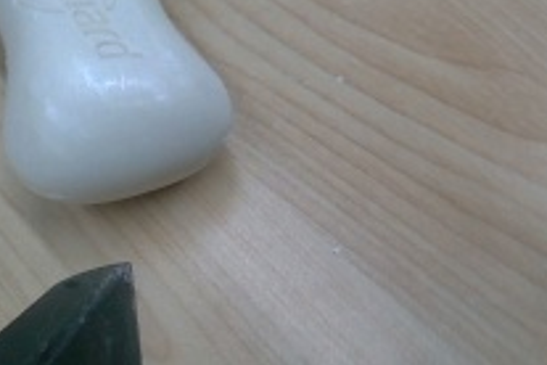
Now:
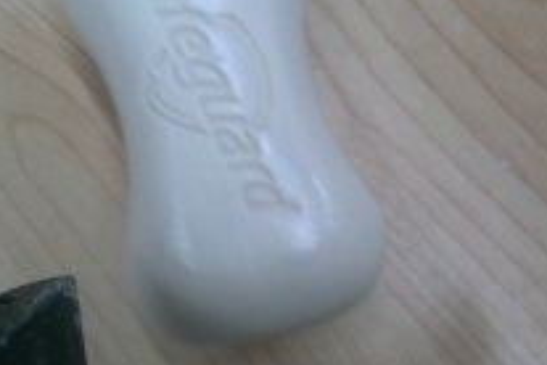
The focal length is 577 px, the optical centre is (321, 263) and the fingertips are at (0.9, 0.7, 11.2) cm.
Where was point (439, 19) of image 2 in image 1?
out of view
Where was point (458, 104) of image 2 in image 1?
[295, 43]
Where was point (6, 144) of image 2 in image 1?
out of view
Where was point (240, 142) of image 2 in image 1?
[92, 18]
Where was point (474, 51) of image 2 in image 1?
[302, 9]
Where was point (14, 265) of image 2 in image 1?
out of view
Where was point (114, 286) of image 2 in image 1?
[2, 194]
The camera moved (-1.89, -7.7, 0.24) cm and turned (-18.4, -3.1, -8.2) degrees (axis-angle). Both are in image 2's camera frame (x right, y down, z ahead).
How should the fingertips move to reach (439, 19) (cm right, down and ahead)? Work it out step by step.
Match in image 1: out of view, so can't triangulate
Depth by eye ≈ 14.0 cm
Right of the camera = (x - centre x) × depth / focal length = (439 - 321) × 14.0 / 577 = 2.9 cm
Down from the camera = (y - centre y) × depth / focal length = (19 - 263) × 14.0 / 577 = -5.9 cm
From the fingertips = (right, down, depth) - fingertips = (2.9, -5.9, 14.0) - (0.9, 0.7, 11.2) = (2.0, -6.6, 2.8) cm
Would the fingertips close on that exact spot? no
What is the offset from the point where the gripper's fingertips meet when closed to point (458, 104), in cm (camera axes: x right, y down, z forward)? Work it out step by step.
Match in image 1: (295, 43)
Lens distortion: small
Corrected for the turn = (295, 43) rotated by (18.4, 3.1, 8.2) degrees = (378, -208)
Shift in y = -208 - 104 = -312 px
Pixels from centre = -208 - 263 = -471 px
Depth = (focal length × move down - pixels from centre × move ahead) / shift = (577 × (-7.7) - (-471) × 0.24) / (-312) = (-4442.9 - (-113.04)) / (-312) = -4329.86 / (-312) = 13.9 cm
Right of the camera = (x - centre x) × depth / focal length = (458 - 321) × 13.9 / 577 = 3.3 cm
Down from the camera = (y - centre y) × depth / focal length = (104 - 263) × 13.9 / 577 = -3.8 cm
From the fingertips = (right, down, depth) - fingertips = (3.3, -3.8, 13.9) - (0.9, 0.7, 11.2) = (2.4, -4.5, 2.7) cm
Would the fingertips close on that exact spot? no
